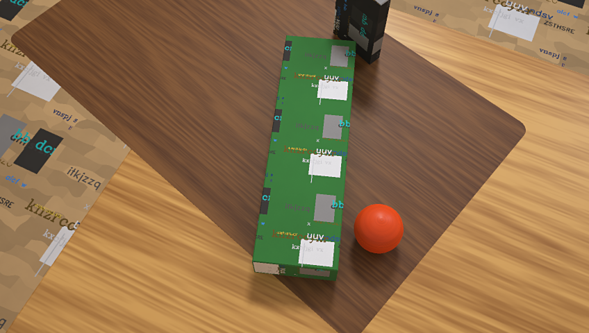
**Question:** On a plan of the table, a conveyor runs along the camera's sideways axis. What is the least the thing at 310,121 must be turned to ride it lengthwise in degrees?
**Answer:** 84°.

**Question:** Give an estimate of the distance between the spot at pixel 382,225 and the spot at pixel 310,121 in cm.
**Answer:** 11.4 centimetres.

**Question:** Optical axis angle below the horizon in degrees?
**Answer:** 63°.

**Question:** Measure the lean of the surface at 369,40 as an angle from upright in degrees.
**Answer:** 0°.

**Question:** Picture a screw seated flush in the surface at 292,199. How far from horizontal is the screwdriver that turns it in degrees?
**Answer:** 90°.

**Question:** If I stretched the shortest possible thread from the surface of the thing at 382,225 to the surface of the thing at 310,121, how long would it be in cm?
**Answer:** 1.0 centimetres.

